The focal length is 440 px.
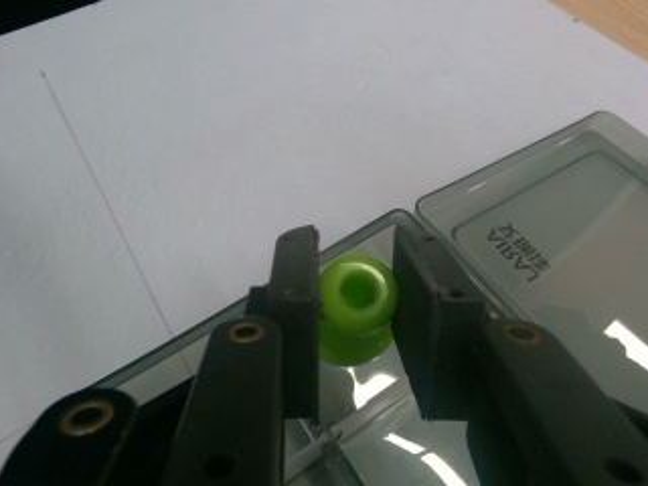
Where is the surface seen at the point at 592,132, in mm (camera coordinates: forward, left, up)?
(231, -140, 58)

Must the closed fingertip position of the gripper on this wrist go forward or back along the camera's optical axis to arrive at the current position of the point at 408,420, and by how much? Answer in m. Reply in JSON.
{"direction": "forward", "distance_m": 0.049}

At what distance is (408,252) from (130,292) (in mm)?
140

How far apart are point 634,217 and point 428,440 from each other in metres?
0.142

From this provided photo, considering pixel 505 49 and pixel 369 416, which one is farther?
pixel 505 49

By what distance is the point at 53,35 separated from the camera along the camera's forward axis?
0.278m

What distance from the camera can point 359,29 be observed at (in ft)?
0.909

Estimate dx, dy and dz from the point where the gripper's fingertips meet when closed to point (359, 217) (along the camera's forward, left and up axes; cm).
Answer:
(9.5, -1.0, 1.8)

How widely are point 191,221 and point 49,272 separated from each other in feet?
0.216

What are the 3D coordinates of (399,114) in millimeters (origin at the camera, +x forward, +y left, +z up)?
(240, -41, 70)

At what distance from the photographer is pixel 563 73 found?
255 millimetres

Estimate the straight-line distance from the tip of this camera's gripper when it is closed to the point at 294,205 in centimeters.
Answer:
10.3

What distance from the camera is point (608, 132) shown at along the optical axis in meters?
0.231

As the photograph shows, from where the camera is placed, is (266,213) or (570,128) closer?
(266,213)

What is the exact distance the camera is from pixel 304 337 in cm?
7.8

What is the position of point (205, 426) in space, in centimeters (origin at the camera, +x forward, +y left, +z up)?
(5.2, 1.4, -2.2)

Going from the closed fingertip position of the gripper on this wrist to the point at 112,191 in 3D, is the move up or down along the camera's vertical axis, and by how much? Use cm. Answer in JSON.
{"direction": "up", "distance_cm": 3.2}

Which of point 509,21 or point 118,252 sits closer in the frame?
point 118,252

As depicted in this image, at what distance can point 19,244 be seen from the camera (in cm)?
20.1

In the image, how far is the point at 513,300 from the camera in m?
0.184

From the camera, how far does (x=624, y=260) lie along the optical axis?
19.4 cm

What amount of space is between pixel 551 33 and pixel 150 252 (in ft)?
0.879

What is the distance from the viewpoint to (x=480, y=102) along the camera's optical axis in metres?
0.244

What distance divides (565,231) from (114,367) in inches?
7.97

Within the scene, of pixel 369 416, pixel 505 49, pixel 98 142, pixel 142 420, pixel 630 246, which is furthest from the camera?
pixel 505 49

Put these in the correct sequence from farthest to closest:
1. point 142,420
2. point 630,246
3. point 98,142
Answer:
point 98,142
point 630,246
point 142,420

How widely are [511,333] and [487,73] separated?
0.736 feet
